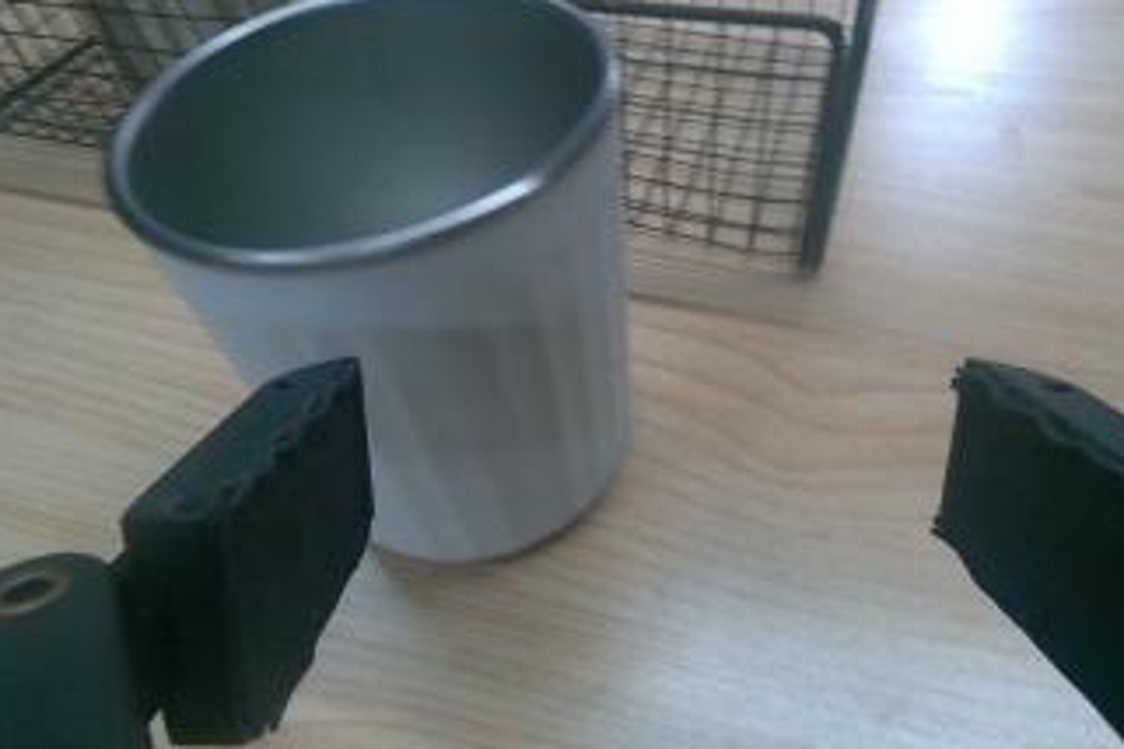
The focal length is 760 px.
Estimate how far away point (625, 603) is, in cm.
17.3
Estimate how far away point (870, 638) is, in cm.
16.4
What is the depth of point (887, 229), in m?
0.246
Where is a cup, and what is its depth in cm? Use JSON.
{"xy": [365, 155], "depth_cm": 17.6}
